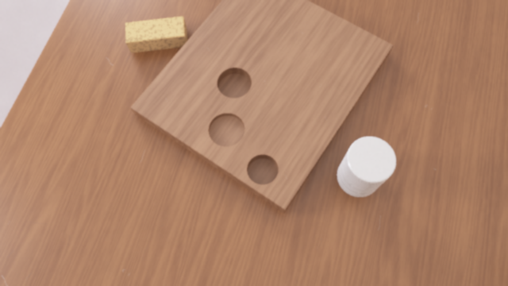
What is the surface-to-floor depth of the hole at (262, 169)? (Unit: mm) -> 12
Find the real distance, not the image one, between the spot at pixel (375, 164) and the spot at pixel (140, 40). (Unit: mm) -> 269
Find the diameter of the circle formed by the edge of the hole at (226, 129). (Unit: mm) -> 35
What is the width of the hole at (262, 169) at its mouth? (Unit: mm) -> 29
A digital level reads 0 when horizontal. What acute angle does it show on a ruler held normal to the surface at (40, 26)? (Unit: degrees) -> 0
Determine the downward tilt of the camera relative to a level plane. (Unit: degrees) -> 69
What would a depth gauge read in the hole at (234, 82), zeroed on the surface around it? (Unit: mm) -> 12
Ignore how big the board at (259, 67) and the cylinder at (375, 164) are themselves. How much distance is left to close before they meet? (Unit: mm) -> 19
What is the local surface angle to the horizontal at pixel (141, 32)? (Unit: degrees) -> 0
